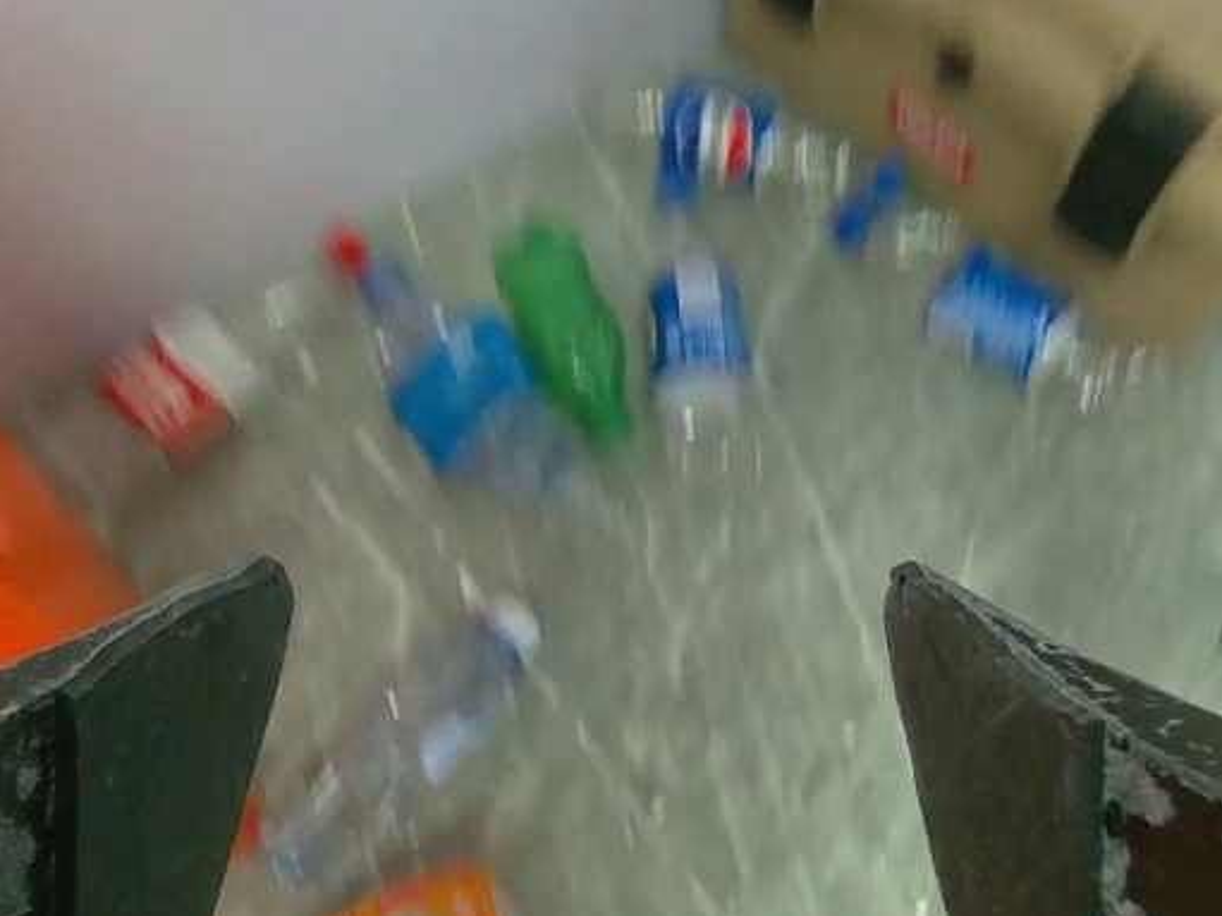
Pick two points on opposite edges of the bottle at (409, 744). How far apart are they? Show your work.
Actual span ~ 17.3 cm
Edge pixels: (274, 864), (539, 629)
Apparent span = sqrt((539 - 274)**2 + (864 - 629)**2) = 354 px
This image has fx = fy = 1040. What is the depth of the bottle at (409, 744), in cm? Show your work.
Distance from the camera = focal length * actual span / apparent span = 1040 * 17.3 / 354 = 50.8 cm
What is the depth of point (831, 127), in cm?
76.6
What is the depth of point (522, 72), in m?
0.733
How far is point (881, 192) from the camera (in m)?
0.725
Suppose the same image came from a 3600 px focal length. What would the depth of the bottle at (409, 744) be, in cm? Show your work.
Distance from the camera = focal length * actual span / apparent span = 3600 * 17.3 / 354 = 175.9 cm
